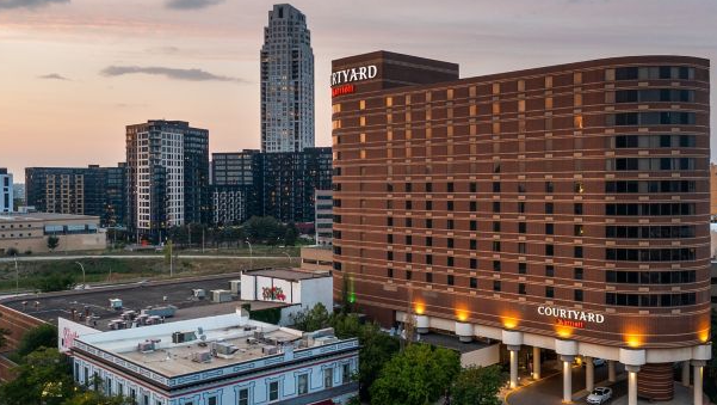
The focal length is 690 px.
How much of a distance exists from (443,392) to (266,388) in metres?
20.1

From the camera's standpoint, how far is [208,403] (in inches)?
2601

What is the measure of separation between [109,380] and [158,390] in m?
11.0

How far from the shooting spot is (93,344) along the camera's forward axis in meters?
79.1

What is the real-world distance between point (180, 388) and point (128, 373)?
842 cm

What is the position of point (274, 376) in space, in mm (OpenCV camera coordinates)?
(-8626, 18065, 71744)

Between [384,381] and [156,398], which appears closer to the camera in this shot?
[156,398]

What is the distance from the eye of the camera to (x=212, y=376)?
6643 cm

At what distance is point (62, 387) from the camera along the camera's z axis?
235ft

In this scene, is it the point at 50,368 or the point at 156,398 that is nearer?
the point at 156,398

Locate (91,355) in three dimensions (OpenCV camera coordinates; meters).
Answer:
(-28.94, 16.61, 75.84)

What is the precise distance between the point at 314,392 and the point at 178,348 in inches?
650

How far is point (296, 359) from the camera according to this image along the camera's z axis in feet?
242

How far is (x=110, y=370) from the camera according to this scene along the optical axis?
237 feet

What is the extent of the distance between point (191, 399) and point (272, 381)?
9606 mm

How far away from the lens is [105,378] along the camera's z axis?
73277mm

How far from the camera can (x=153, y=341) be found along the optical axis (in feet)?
261

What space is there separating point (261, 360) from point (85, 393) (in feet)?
55.2

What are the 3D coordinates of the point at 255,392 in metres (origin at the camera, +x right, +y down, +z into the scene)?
(-10.36, 19.23, 70.14)

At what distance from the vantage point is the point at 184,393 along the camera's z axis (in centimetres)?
6397
